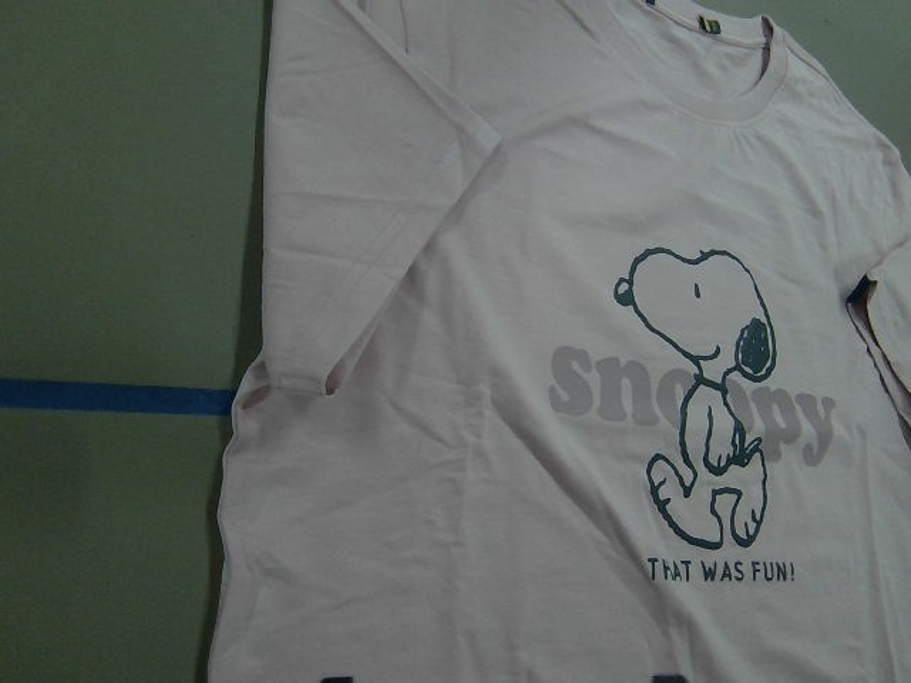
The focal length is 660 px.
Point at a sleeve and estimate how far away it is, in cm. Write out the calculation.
Location: (372, 152)
Endpoints: (263, 196), (457, 198)
Size in pixels = sqrt((457 - 263)^2 + (198 - 196)^2) = 194 px
Real size: about 9.3 cm
Distance from the camera = focal length * real size / size in pixels = 660 * 9.3 / 194 = 31.6 cm
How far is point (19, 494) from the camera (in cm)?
22.0
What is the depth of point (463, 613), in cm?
27.7
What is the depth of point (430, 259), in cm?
31.0
